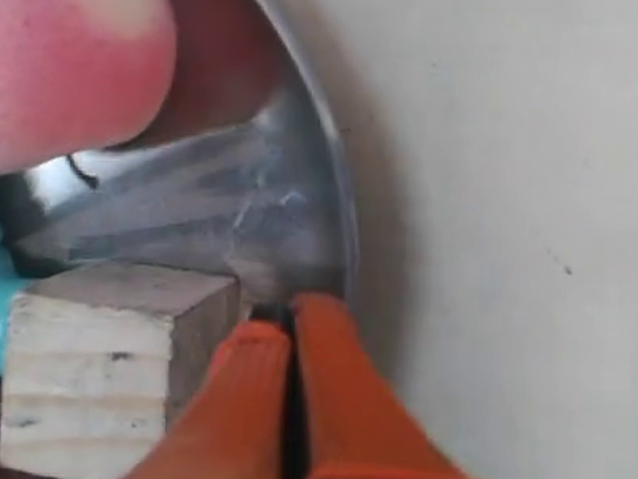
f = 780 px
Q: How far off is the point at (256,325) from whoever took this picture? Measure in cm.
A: 10.8 centimetres
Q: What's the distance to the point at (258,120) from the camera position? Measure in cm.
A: 25.1 centimetres
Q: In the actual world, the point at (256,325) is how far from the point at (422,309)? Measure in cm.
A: 14.3 centimetres
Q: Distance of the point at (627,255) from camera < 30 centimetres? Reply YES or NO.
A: YES
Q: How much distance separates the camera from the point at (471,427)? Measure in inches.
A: 9.7 inches
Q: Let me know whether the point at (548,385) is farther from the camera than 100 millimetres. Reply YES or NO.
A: YES
